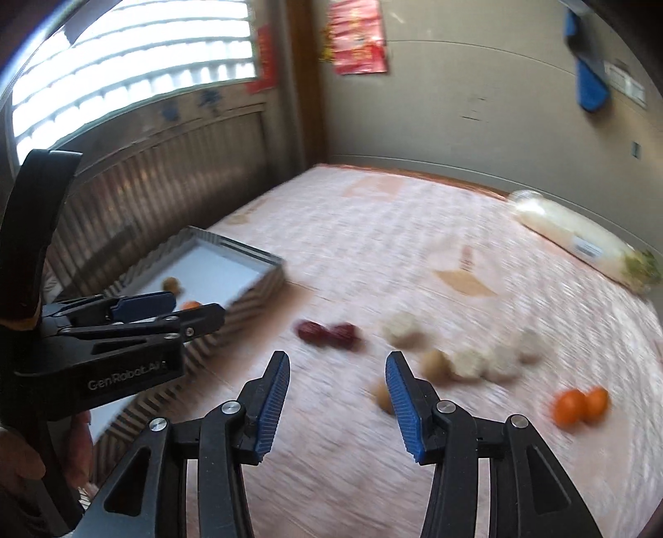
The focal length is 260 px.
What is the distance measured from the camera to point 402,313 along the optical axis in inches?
8.68

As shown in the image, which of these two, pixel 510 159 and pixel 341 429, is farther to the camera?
pixel 510 159

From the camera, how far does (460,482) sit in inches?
1.70

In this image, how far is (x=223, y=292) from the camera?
285mm

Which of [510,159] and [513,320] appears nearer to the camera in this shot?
[513,320]

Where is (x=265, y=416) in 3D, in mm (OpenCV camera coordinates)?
(-22, 40, 75)

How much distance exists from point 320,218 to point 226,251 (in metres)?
0.16

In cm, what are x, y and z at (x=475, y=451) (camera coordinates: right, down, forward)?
(3.9, 4.3, 5.2)

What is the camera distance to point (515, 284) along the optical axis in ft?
0.83

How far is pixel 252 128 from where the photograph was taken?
0.55 m

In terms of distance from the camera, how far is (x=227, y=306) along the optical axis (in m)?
0.22

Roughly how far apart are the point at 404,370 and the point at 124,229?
526mm

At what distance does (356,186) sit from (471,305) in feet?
1.17

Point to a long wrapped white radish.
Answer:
(580, 244)

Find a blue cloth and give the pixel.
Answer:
(588, 86)

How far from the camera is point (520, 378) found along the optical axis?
0.17 meters

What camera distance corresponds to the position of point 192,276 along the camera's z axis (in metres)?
0.32

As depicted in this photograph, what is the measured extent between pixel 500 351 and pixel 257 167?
0.69 meters

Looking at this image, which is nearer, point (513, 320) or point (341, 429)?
point (341, 429)
